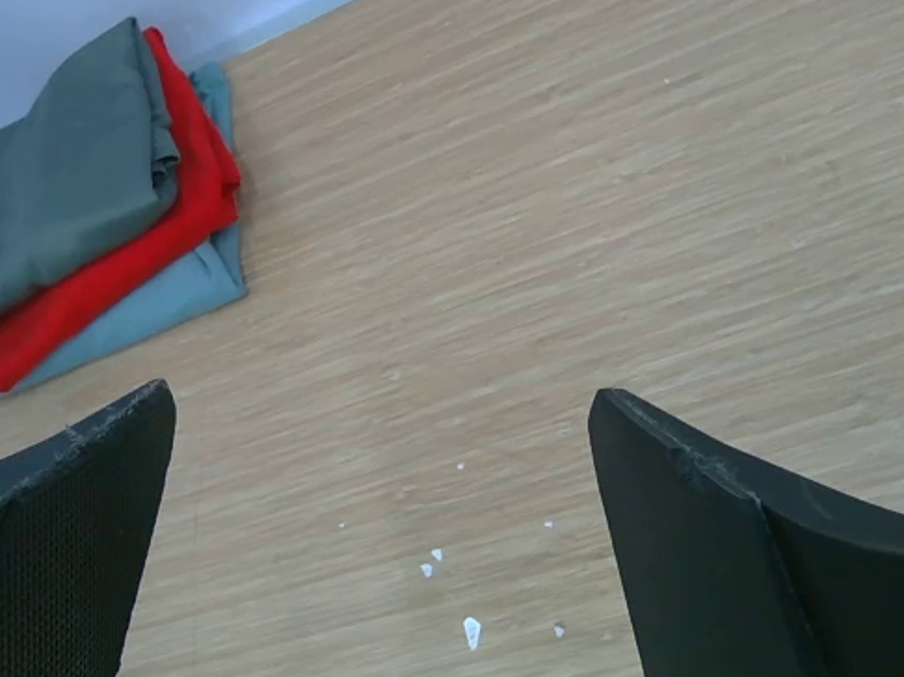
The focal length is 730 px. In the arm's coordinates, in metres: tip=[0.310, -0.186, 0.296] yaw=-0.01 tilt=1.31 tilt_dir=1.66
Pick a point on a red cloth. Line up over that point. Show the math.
Red cloth: at (17, 339)
Going straight down, the gripper lands at: (571, 546)
Error right in the picture ≈ -0.360 m
Error up in the picture ≈ 0.144 m
Picture right, in the arm's axes = (cos(yaw), sin(yaw)) = (cos(-0.01), sin(-0.01)) = (1.000, -0.010)
Picture up, in the arm's axes = (-sin(yaw), cos(yaw)) = (0.010, 1.000)
Move = error right · picture right + error up · picture up = -0.360 · (1.000, -0.010) + 0.144 · (0.010, 1.000) = (-0.359, 0.148) m
Target = tip + move = (0.310, -0.186) + (-0.359, 0.148) = (-0.049, -0.038) m
Distance to move = √((-0.359)² + 0.148²) = 0.388 m
Lined up before moving (within 0.02 m)? 0.388 ≥ 0.02, so no
